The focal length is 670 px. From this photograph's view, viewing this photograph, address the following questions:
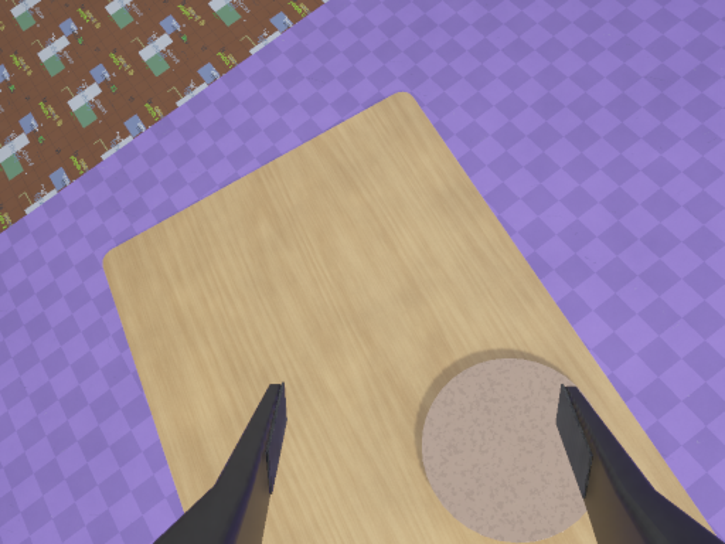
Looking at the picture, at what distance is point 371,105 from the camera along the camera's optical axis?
0.44 m

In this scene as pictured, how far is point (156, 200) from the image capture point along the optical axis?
17.47 inches

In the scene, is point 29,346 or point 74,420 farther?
point 29,346

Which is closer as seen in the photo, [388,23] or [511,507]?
[511,507]

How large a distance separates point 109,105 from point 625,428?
5.446 ft

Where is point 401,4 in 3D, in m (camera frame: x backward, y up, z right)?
(-0.464, 0.184, 0.027)

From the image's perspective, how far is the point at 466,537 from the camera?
323mm

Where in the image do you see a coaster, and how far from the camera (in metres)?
[501, 452], 0.330 metres

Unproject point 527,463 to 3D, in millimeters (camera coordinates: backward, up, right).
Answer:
(-326, -93, 80)

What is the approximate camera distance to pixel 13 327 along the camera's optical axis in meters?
0.43

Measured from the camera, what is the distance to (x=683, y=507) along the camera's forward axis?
30.8cm

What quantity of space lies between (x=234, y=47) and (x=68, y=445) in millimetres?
1474

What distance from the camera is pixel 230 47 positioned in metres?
1.70

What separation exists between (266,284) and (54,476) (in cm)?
16.2

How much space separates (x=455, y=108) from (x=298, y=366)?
0.19 meters

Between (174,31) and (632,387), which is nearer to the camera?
(632,387)

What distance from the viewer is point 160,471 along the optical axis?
0.37 m

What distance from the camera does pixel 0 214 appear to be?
164.7 cm
